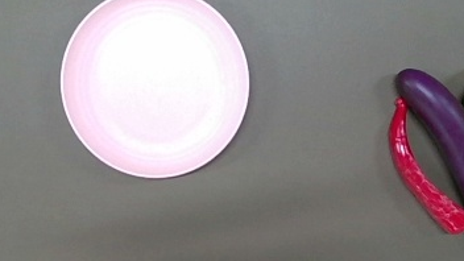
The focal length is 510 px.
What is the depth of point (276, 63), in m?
0.55
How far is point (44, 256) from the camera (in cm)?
58.3
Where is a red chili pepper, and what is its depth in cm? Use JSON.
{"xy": [442, 208], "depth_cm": 54.2}
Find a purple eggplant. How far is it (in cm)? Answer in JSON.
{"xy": [434, 103], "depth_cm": 51.6}
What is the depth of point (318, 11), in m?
0.54
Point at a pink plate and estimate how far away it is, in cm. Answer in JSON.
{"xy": [156, 66], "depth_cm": 54.4}
